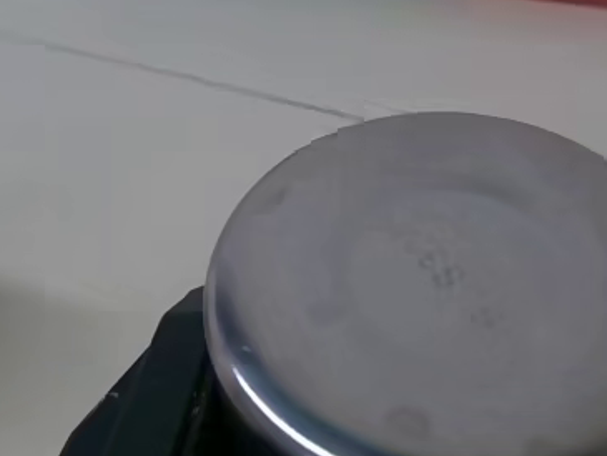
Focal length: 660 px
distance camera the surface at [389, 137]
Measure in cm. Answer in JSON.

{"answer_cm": 8}

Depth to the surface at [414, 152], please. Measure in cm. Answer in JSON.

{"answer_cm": 7}

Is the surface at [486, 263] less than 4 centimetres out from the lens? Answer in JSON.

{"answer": false}

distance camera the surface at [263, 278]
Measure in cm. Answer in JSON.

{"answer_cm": 6}

